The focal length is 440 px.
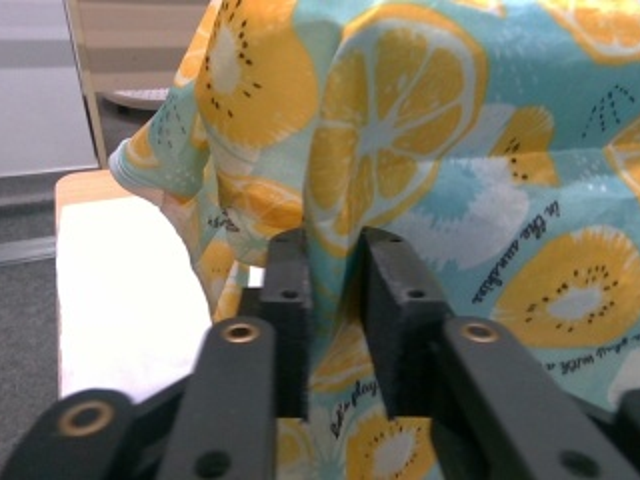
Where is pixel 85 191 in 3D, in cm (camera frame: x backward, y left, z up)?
(-46.5, 26.2, 5.5)

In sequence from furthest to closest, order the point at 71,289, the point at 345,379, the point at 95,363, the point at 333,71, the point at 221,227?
the point at 71,289 > the point at 95,363 > the point at 221,227 > the point at 345,379 > the point at 333,71

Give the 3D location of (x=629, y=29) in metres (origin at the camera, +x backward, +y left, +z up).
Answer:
(-0.124, -0.084, 0.058)

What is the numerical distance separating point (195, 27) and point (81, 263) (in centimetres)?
120.2

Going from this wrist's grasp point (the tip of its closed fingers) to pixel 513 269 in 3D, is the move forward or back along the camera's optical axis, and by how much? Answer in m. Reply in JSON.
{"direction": "forward", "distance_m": 0.020}

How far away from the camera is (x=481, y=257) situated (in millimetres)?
128

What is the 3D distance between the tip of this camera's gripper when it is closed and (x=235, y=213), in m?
0.03

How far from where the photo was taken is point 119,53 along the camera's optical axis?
1278 millimetres

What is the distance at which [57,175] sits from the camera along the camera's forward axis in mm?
1373

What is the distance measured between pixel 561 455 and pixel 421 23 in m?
0.08

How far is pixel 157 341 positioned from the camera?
0.32 metres

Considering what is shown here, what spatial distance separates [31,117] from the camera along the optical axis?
4.051 ft

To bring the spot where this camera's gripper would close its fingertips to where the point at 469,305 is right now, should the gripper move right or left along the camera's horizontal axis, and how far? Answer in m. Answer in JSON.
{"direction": "right", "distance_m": 0.043}

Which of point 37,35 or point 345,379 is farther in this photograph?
point 37,35

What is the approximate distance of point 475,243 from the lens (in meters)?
0.12

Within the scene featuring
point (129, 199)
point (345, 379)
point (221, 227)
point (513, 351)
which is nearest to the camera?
point (513, 351)

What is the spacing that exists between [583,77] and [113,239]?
0.38 metres

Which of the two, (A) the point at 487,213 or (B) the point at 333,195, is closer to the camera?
(B) the point at 333,195

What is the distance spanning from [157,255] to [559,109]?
34.4 centimetres

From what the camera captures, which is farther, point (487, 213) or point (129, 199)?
point (129, 199)

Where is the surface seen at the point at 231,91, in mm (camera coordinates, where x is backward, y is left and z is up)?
(-100, 21, 35)

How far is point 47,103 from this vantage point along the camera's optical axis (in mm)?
1233

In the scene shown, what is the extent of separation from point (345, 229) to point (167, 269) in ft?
1.03

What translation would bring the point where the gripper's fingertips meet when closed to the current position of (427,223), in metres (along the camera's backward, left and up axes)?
(-0.004, -0.026, 0.012)

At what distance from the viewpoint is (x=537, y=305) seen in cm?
14.4

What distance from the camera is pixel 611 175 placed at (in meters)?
0.14
